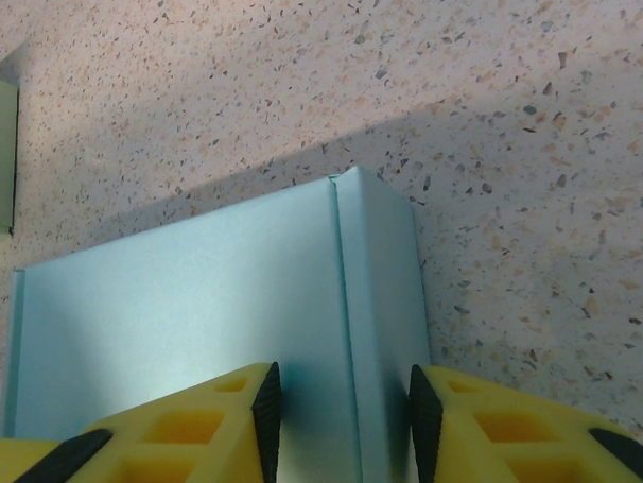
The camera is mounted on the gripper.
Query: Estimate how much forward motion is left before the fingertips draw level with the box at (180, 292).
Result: 0.028 m more.
